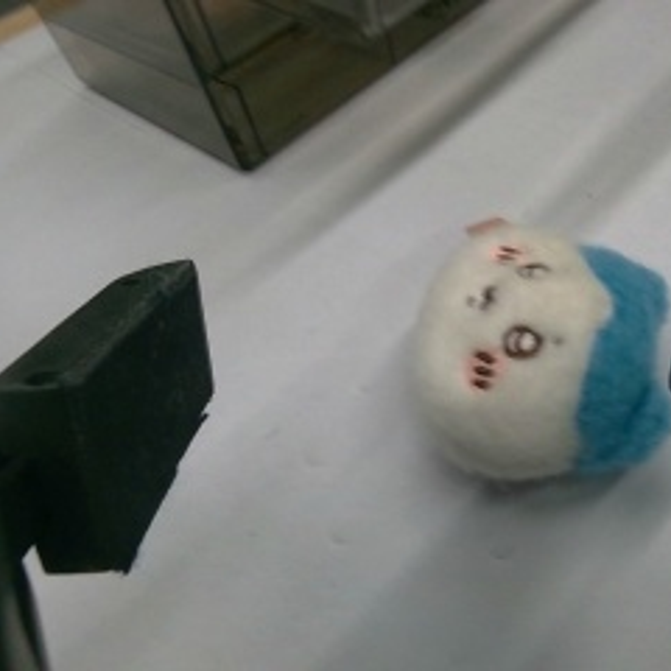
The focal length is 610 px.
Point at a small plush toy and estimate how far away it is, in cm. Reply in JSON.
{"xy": [543, 398], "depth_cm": 11.7}
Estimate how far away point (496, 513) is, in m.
0.134
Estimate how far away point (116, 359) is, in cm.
7.5
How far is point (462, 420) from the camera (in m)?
0.122
